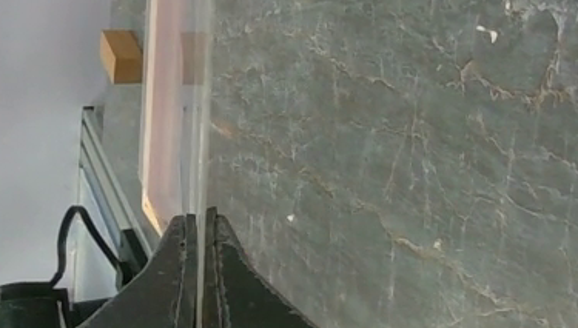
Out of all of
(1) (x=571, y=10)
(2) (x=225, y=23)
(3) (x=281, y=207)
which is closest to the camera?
(1) (x=571, y=10)

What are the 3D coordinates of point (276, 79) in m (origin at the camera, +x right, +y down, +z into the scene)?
(-0.007, -0.043, 0.335)

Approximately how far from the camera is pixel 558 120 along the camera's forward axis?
0.639 ft

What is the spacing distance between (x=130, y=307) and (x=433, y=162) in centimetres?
16.9

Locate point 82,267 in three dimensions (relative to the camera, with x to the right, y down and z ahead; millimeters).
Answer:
(-254, 127, 796)

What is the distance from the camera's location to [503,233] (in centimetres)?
21.6

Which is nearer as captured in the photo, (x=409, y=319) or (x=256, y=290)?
(x=256, y=290)

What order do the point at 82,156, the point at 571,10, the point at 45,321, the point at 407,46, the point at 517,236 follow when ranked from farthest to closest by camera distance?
1. the point at 82,156
2. the point at 45,321
3. the point at 407,46
4. the point at 517,236
5. the point at 571,10

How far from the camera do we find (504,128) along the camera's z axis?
212 millimetres

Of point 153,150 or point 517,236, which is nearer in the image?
point 517,236

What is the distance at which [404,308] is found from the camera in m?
0.261

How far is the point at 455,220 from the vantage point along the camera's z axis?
0.764 feet

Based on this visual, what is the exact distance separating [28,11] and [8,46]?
0.044 meters

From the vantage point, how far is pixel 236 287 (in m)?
0.098

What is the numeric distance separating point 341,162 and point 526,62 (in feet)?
0.341

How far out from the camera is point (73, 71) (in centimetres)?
71.4

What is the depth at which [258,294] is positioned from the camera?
0.312 feet

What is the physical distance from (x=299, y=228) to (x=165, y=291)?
9.21 inches

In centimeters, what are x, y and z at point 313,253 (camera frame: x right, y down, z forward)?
(1.1, 4.2, 31.8)

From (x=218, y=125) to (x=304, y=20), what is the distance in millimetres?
116

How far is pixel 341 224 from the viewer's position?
0.967 feet

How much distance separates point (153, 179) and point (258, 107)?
14.4cm
